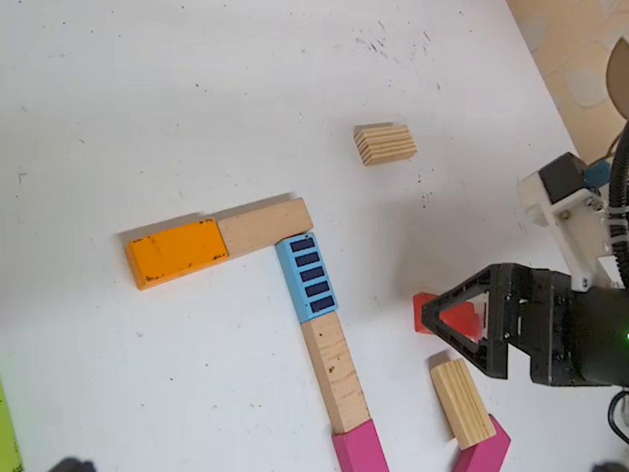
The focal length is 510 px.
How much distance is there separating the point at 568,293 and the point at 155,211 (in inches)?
10.93

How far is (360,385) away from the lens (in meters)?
0.362

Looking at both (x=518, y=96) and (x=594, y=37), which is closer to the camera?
(x=518, y=96)

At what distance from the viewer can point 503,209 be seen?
541mm

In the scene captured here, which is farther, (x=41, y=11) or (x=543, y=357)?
(x=41, y=11)

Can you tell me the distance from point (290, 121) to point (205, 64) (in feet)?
0.264

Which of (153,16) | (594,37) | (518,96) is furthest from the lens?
(594,37)

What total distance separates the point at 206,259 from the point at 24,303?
0.101m

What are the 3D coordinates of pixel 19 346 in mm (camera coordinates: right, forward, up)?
(-154, 281, -54)

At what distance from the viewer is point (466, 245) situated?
1.609 ft

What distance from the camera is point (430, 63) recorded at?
1.839ft

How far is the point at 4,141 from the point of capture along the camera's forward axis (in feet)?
1.010

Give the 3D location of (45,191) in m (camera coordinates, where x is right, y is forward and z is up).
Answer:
(-0.159, 0.311, 0.026)

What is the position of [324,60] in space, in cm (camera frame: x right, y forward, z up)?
(1.1, 47.3, 15.8)

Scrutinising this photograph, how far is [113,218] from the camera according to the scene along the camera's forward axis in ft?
1.070

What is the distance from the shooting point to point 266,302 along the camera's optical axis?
14.23 inches

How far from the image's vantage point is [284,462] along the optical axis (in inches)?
13.09

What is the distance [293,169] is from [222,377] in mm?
163

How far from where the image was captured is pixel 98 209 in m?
0.323

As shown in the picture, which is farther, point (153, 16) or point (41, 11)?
point (153, 16)

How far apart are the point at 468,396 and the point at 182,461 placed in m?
0.222

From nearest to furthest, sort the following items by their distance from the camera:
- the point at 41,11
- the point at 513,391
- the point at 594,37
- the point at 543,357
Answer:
the point at 543,357 → the point at 41,11 → the point at 513,391 → the point at 594,37

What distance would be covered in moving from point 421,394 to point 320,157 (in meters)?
0.200
